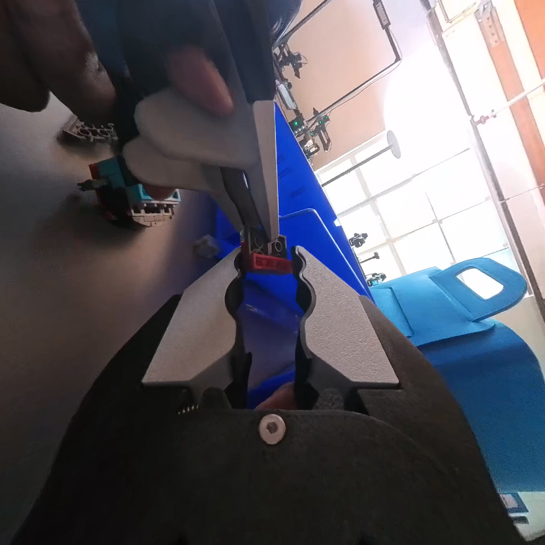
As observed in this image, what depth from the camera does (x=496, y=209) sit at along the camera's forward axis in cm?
324.3

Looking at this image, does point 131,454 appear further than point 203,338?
No

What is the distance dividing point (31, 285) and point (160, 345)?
0.235 ft

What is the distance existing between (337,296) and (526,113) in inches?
167.78

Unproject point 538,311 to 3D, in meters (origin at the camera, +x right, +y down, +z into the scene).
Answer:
(3.835, 0.563, 3.298)

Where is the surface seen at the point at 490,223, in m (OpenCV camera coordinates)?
(3.161, -0.713, 3.309)

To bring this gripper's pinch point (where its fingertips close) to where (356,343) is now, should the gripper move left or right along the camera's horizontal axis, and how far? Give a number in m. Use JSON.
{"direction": "right", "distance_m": 0.029}

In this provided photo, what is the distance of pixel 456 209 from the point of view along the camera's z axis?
338.8 centimetres

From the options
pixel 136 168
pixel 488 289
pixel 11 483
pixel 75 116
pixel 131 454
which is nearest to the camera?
pixel 131 454

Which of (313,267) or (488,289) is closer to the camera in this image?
(313,267)

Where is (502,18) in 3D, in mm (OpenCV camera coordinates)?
(2394, -2651, 2382)

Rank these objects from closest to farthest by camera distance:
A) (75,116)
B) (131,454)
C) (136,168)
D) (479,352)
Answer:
(131,454)
(136,168)
(75,116)
(479,352)

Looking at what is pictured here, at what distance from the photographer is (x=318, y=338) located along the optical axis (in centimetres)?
7.7

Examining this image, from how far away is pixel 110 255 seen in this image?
131 mm

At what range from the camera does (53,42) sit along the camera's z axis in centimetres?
7.5

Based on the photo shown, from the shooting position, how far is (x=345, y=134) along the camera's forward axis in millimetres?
3446

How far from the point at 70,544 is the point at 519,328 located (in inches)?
201.03

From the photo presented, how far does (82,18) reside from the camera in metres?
0.078

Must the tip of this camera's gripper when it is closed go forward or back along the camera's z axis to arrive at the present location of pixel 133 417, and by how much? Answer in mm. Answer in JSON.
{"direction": "back", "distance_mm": 98}

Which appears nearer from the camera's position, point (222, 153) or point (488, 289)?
point (222, 153)

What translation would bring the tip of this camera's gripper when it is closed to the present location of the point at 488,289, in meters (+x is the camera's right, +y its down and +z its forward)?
(3.260, 0.273, 3.290)

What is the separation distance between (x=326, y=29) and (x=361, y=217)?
2.560 m

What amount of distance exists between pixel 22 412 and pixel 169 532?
0.083 m

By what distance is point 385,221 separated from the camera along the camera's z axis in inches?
145.76

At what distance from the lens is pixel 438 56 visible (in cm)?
289.4

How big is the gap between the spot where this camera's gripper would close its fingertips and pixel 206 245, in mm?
67

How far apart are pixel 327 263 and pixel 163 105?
0.588 feet
